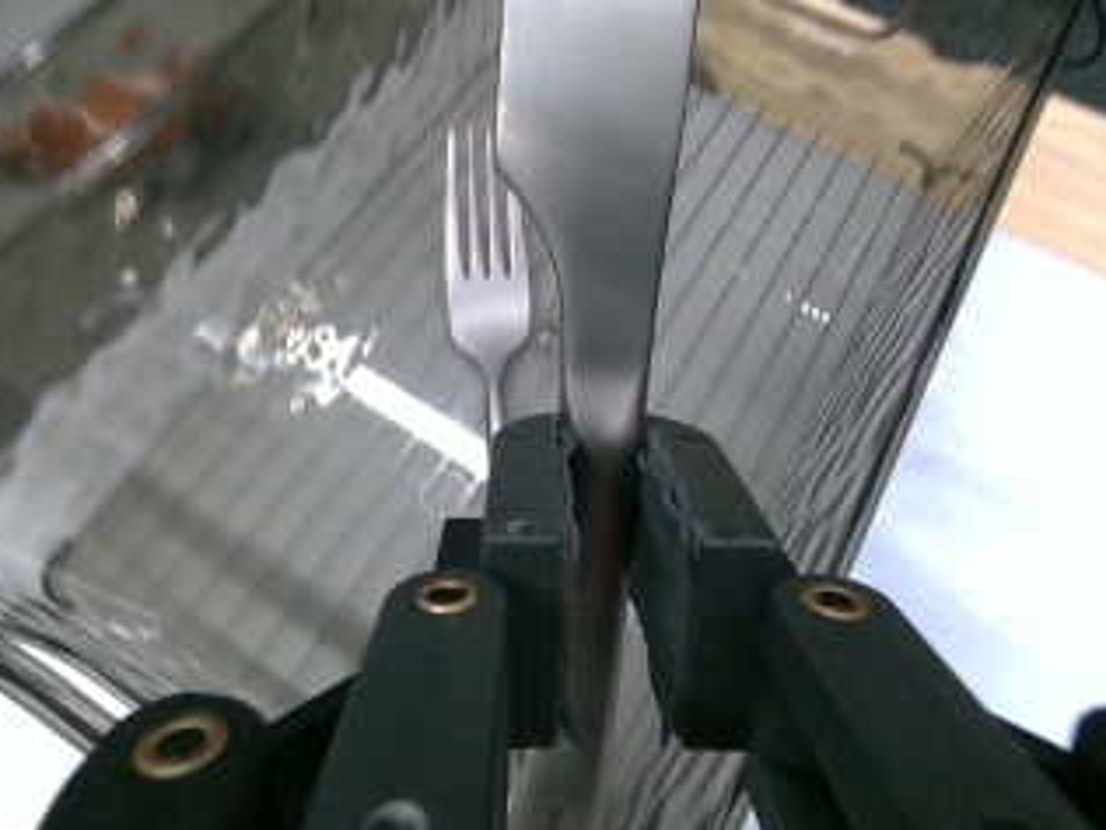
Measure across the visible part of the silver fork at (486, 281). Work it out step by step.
Actual size ≈ 2.4 cm
Opposite edges: (446, 281), (530, 281)
Size in the image = 530 - 446 = 84 px
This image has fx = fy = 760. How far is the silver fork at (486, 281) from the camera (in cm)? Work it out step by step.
Distance = focal length · actual size / size in the image = 760 · 2.4 / 84 = 21.7 cm
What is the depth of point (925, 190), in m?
0.242
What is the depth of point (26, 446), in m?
0.164
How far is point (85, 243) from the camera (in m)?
0.153
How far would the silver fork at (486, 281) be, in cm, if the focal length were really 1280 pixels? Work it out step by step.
Distance = focal length · actual size / size in the image = 1280 · 2.4 / 84 = 36.6 cm
